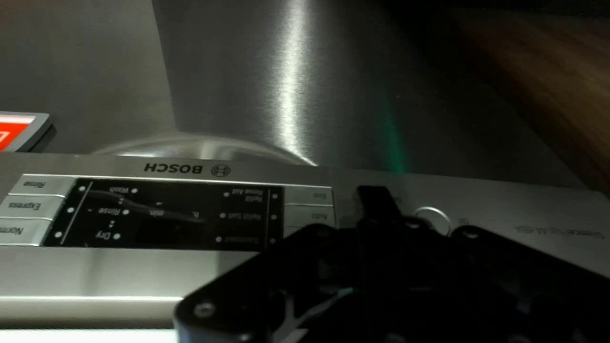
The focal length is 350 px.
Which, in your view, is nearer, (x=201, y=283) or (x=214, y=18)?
(x=201, y=283)

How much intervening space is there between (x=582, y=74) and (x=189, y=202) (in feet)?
1.883

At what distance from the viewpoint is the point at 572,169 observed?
0.308 m

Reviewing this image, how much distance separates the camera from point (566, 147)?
338 mm

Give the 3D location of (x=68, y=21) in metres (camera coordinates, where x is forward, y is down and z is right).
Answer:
(0.437, -0.190, -0.298)

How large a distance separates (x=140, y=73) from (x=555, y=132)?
1.394ft

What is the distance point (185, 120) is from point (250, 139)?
2.32 inches

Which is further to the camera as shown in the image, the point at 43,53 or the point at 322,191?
the point at 43,53

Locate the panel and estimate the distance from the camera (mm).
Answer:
(486, 215), 220 mm

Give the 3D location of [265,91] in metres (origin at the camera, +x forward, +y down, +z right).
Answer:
(0.344, -0.080, -0.041)

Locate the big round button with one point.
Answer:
[436, 221]

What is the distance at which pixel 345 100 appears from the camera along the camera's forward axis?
0.348 meters

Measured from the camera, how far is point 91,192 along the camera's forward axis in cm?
19.8

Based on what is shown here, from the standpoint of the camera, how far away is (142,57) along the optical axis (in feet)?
1.227

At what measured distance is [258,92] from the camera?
34.1 cm

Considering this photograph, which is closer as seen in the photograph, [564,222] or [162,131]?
[564,222]

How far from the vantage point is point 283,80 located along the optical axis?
366 millimetres

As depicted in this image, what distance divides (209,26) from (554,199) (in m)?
0.436

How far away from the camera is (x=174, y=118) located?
290mm
